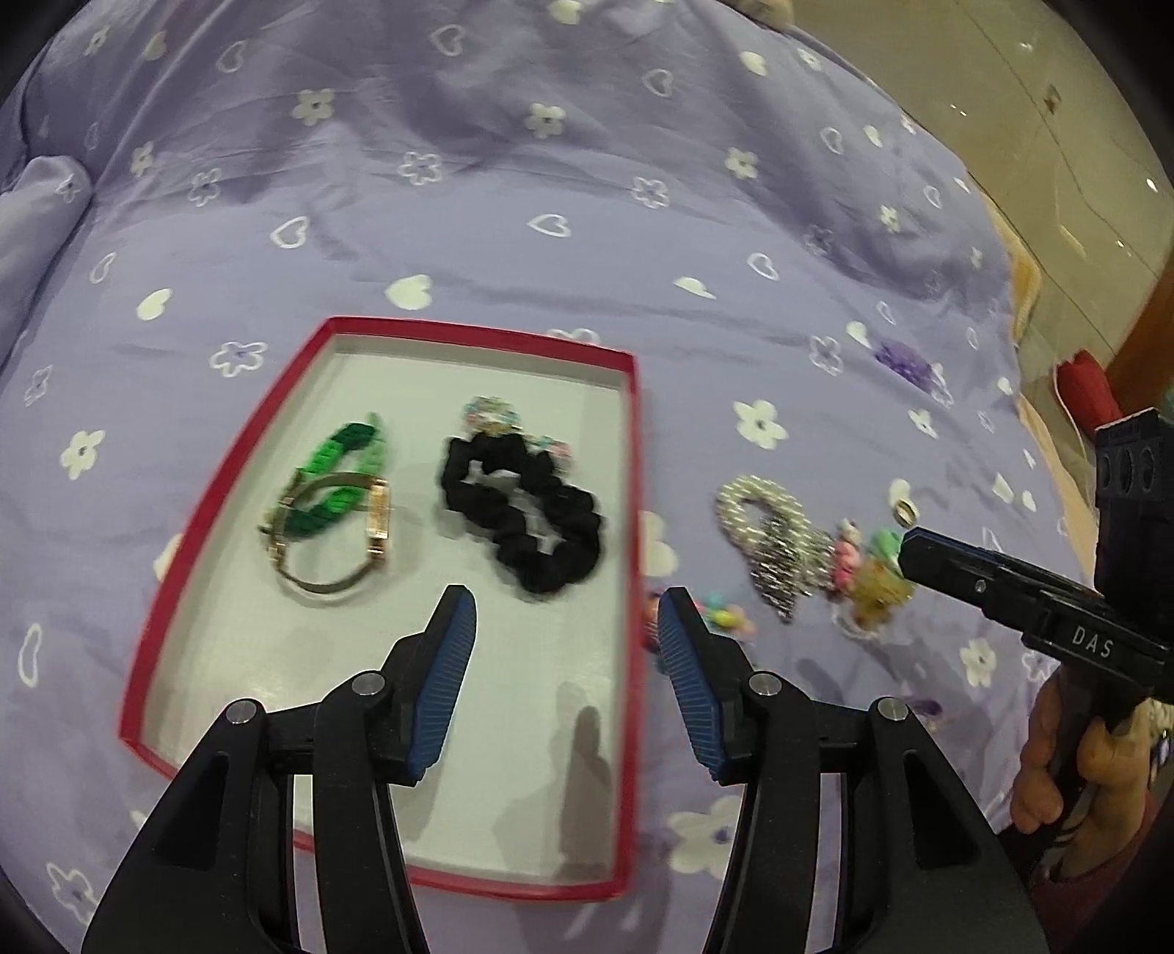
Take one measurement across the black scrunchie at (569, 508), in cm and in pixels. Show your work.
Real size ≈ 8.7 cm
Edges: (461, 438), (588, 574)
Size in pixels = sqrt((588 - 461)^2 + (574 - 438)^2) = 186 px
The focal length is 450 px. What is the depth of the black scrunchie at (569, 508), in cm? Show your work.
Distance from the camera = focal length * real size / size in pixels = 450 * 8.7 / 186 = 21.0 cm
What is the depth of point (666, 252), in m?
0.388
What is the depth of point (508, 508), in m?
0.208
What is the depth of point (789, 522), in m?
0.246
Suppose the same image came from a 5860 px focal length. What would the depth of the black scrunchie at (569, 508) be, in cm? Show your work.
Distance from the camera = focal length * real size / size in pixels = 5860 * 8.7 / 186 = 274.1 cm
